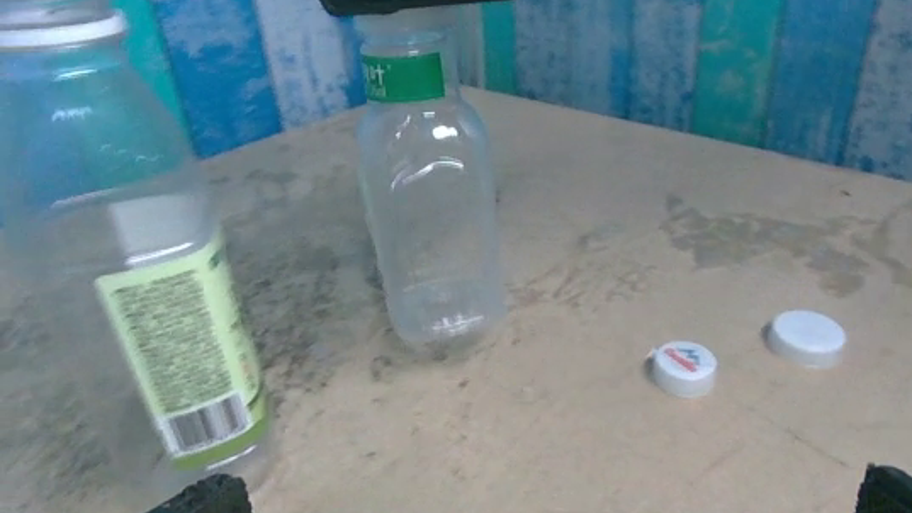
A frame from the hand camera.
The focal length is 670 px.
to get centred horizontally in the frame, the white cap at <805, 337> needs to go left.
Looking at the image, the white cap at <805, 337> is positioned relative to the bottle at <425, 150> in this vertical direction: down.
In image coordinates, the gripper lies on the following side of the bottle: right.
